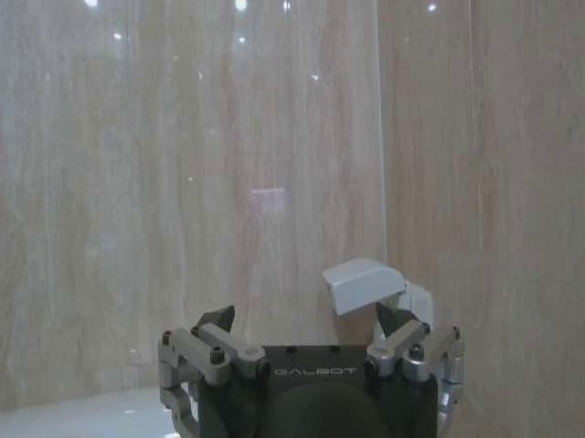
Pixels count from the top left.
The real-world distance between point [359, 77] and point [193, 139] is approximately 33.6 centimeters.
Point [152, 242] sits 53.6 centimeters from the camera.
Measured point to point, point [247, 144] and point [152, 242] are 21.9 centimeters apart.
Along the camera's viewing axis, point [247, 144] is 56.1 centimeters out.
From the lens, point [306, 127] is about 57.6 centimeters away.
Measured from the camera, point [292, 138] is 57.2 centimeters away.
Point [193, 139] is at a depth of 54.9 centimeters.
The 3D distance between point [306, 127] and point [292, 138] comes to 3.3 centimeters.
